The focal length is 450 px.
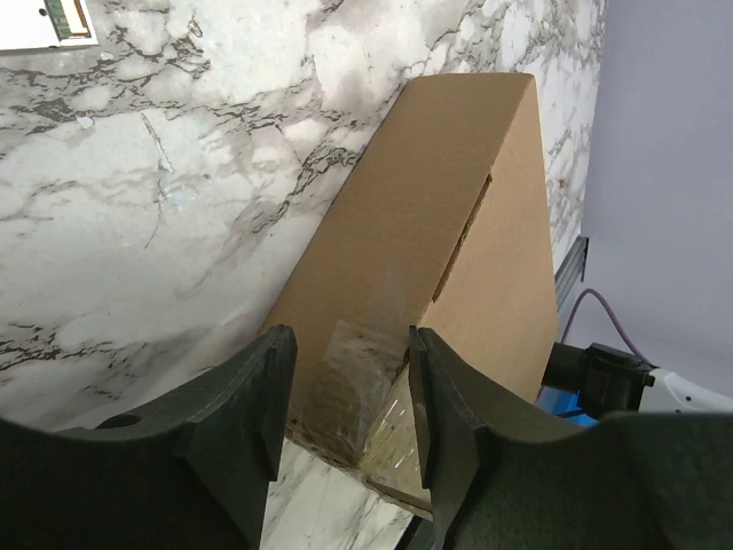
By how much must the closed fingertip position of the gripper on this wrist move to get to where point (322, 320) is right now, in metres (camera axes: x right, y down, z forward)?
(-0.011, -0.004, 0.021)

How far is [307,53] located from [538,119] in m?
0.116

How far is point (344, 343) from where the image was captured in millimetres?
162

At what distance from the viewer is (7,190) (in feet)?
0.333

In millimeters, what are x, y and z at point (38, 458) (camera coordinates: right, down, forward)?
(-30, 16, 40)

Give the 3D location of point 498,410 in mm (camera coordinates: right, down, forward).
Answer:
(23, 23, 79)

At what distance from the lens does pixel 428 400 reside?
11.1 centimetres

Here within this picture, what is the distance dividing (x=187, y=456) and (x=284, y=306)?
0.381 feet

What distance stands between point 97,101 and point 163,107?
0.018 metres

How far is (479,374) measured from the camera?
9.9 centimetres

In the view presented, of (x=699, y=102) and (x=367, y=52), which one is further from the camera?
(x=699, y=102)

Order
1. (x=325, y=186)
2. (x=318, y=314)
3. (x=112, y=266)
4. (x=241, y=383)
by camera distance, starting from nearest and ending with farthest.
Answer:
(x=241, y=383)
(x=112, y=266)
(x=318, y=314)
(x=325, y=186)

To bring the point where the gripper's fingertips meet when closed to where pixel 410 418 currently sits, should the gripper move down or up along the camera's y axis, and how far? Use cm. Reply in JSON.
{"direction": "down", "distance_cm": 3.0}

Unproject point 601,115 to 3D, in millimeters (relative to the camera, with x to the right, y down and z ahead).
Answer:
(358, -256, 688)

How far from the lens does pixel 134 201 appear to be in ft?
0.414

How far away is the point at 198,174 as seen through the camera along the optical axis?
0.464 feet

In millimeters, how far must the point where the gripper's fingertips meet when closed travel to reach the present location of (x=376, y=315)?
17

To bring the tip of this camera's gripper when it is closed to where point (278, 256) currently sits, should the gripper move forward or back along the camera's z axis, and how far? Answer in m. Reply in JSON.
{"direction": "forward", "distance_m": 0.029}

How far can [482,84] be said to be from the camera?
8.07 inches

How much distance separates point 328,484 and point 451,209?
16.6cm

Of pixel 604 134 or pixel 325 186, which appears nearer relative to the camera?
pixel 325 186

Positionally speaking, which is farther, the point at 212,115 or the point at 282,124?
the point at 282,124

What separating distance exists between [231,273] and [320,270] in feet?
0.119

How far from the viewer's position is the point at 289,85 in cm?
16.5

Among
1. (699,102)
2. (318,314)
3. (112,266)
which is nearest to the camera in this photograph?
(112,266)

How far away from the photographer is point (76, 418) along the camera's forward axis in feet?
0.409
